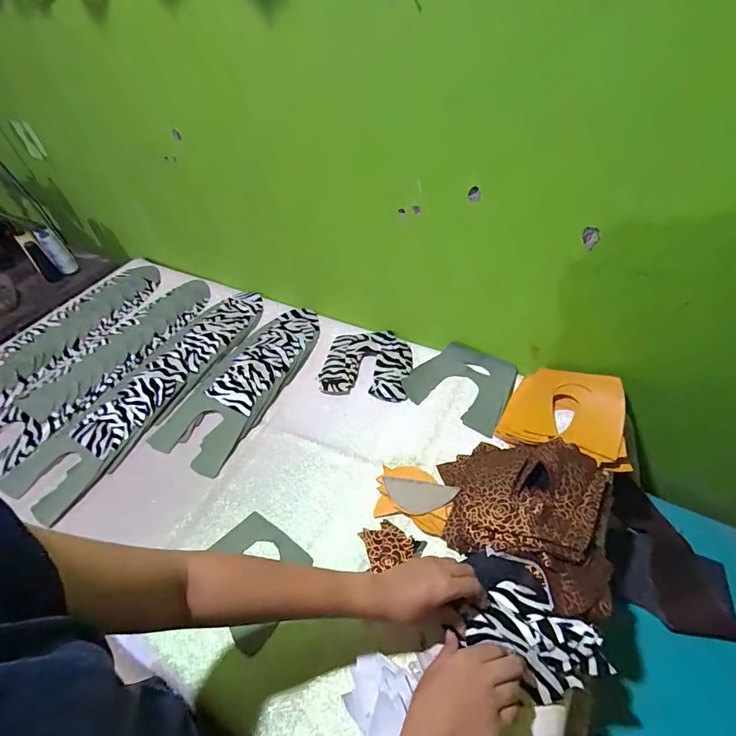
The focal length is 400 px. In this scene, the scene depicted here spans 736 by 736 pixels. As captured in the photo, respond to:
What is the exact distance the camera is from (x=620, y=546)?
0.592 meters

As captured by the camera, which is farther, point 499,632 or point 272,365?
point 272,365

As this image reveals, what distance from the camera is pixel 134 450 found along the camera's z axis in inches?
26.41

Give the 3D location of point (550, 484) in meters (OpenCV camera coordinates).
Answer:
(0.238, 0.152, 0.522)

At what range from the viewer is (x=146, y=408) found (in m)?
0.718

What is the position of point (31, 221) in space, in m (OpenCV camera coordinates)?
(-0.961, -0.418, 1.140)

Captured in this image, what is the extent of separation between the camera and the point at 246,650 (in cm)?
46.7

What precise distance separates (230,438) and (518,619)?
484 mm

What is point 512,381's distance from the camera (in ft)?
2.221

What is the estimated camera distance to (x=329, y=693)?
16.99 inches

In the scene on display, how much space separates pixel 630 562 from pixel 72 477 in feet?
2.830

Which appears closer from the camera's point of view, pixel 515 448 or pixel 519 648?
pixel 519 648

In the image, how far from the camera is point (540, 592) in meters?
0.460

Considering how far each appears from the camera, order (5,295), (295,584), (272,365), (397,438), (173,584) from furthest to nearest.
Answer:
(5,295) → (272,365) → (397,438) → (295,584) → (173,584)

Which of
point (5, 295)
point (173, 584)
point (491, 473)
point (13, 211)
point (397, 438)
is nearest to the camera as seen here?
point (173, 584)

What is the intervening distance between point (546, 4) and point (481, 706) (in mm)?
635

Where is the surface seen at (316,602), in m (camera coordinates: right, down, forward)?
(-0.051, 0.229, 0.389)

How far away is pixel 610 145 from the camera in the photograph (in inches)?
17.82

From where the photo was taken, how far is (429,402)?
684 millimetres

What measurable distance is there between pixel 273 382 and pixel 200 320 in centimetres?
27.7

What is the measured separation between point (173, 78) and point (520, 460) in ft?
2.976

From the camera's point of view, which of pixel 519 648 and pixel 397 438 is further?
pixel 397 438

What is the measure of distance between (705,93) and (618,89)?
0.080m
